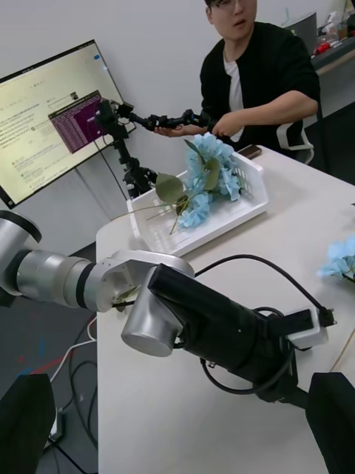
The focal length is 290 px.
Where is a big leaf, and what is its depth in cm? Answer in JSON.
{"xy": [168, 188], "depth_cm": 92.9}
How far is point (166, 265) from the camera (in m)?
0.35
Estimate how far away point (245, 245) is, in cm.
71.6
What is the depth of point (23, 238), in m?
0.42
